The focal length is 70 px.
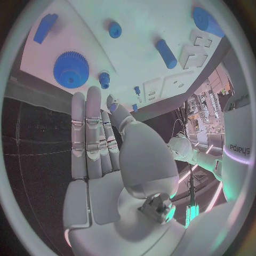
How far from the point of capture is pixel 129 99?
25.3cm

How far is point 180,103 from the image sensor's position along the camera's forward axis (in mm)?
442

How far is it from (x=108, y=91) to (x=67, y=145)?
1.882ft

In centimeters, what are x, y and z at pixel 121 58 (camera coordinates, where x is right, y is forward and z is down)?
(-0.6, 9.3, -8.7)

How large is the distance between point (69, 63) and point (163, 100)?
37.7 cm

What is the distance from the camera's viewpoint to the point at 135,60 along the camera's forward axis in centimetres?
10.0

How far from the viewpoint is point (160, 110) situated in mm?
483

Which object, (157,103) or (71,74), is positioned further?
(157,103)

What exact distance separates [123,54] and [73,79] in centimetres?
8.2

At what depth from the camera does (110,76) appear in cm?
13.7

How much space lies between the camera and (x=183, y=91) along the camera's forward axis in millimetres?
249

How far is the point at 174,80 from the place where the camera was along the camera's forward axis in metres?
0.171

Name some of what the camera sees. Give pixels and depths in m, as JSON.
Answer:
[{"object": "flat blue gear", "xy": [71, 69], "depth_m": 0.070}, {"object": "much smaller toothed pinion", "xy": [104, 79], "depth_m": 0.118}]

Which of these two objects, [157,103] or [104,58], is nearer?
[104,58]

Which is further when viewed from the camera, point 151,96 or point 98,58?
point 151,96

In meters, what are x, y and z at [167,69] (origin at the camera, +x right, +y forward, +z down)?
(0.103, 0.138, -0.117)

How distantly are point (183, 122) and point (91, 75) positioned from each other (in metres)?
0.873

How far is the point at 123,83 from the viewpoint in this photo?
16.4cm
